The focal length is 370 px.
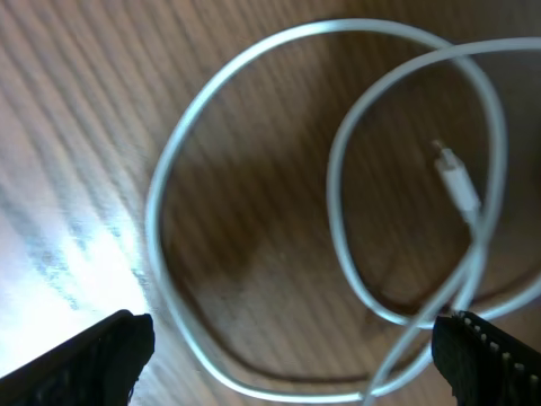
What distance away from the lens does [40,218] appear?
0.359ft

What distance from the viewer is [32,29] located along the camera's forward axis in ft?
0.33

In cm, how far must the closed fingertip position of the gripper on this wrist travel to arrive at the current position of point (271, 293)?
2.6

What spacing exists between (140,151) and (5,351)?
74 mm

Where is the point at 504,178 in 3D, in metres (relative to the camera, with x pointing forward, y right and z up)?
(0.119, 0.080, 0.008)

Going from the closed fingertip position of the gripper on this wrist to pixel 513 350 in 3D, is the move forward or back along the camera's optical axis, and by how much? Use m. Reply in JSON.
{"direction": "back", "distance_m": 0.026}

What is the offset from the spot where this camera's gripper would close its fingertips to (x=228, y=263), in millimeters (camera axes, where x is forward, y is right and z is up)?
(21, -19, 15)

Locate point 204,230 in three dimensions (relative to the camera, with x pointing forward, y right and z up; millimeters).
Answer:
(114, -20, -8)

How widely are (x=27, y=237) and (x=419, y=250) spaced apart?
12.2 centimetres

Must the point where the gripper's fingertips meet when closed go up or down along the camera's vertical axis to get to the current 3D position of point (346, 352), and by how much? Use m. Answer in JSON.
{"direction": "down", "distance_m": 0.018}

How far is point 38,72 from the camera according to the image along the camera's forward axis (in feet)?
0.34

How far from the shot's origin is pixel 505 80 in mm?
113

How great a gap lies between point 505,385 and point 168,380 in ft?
0.32

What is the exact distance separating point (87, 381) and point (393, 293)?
0.303 feet

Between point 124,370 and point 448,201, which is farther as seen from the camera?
point 448,201

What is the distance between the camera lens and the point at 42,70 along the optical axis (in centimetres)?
10.2

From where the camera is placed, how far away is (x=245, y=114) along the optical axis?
0.11 m

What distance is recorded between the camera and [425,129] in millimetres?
114

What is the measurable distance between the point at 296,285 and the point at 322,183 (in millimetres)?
35

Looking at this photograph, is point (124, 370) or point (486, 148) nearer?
point (124, 370)

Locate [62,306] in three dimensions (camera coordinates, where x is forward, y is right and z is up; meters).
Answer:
(0.115, -0.063, -0.031)

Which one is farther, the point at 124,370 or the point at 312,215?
the point at 312,215

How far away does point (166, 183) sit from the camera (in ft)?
0.36

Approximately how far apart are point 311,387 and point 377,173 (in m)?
0.08

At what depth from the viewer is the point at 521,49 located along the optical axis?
0.11 meters
